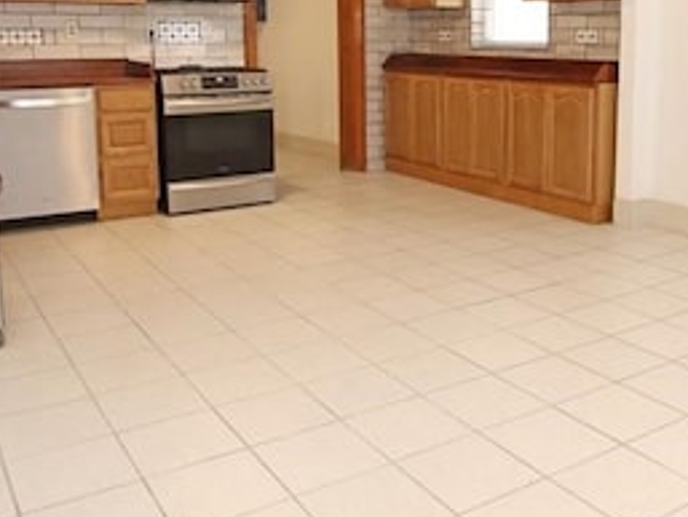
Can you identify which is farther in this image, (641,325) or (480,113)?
(480,113)

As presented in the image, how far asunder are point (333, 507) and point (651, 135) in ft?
11.6

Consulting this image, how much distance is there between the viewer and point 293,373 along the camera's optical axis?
2.96 meters

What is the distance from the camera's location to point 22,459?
250 centimetres

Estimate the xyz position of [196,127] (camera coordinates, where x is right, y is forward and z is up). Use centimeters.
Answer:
(-95, 536, 89)

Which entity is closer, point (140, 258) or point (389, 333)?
point (389, 333)

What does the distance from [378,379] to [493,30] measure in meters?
4.06

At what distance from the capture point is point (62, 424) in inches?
106

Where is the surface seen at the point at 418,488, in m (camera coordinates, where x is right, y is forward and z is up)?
(0.21, 2.21, -0.60)

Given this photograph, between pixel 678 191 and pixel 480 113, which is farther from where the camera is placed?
pixel 480 113

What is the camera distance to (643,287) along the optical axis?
372 cm

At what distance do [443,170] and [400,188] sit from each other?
0.37m

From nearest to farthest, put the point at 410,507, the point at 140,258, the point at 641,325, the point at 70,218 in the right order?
the point at 410,507 < the point at 641,325 < the point at 140,258 < the point at 70,218

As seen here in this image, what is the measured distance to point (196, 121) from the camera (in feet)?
17.5

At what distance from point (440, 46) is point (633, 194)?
7.95ft

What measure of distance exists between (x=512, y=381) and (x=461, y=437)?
44cm

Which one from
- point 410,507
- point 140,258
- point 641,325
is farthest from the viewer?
point 140,258

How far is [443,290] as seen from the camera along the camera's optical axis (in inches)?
149

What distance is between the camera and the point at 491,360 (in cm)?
299

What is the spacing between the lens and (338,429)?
2.55 metres

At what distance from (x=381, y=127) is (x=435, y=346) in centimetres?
400

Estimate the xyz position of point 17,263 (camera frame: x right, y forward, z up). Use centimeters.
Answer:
(-170, 449, 0)

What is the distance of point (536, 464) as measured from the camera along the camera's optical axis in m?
2.29
